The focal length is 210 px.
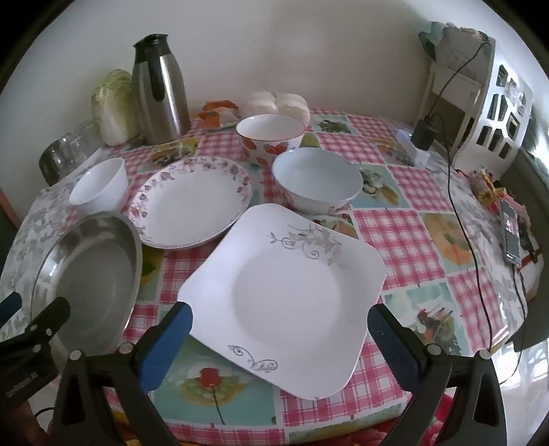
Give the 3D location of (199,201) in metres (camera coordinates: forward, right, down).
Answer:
(0.280, -0.110, -0.058)

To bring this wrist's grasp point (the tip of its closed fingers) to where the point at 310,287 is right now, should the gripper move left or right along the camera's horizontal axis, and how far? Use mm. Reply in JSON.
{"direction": "right", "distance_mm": 32}

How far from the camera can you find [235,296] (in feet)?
0.658

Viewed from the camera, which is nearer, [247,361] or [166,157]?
[247,361]

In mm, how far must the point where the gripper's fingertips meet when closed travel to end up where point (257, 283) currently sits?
84

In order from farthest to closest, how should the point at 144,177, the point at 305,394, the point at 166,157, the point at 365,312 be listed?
1. the point at 166,157
2. the point at 144,177
3. the point at 365,312
4. the point at 305,394

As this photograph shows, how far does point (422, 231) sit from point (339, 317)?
20.1cm

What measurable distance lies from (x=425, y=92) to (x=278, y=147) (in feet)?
2.175

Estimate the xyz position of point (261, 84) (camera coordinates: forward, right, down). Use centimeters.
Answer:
(48.0, -4.7, -45.3)

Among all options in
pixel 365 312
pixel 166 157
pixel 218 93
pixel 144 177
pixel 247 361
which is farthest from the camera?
pixel 218 93

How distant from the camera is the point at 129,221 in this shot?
22.2cm

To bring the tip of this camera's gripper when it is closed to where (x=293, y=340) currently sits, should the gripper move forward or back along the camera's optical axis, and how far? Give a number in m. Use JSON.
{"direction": "forward", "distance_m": 0.049}

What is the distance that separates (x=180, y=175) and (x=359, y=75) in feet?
1.940

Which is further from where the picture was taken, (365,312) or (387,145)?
(387,145)

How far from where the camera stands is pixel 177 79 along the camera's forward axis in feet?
1.058

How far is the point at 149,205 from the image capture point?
26.8 centimetres

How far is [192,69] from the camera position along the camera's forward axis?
0.408 metres

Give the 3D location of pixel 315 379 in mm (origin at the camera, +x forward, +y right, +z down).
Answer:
(142, 30, 110)

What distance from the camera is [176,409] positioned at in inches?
5.17

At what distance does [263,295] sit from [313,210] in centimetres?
10.8

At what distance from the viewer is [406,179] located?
34.2 centimetres

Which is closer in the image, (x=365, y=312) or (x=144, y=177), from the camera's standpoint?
(x=365, y=312)

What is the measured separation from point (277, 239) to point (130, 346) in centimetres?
19.1

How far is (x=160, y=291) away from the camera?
0.670 feet

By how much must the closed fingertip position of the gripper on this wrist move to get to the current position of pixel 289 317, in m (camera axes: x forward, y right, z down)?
(0.062, 0.010, 0.035)

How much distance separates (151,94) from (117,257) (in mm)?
349

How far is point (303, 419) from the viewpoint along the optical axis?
0.134 m
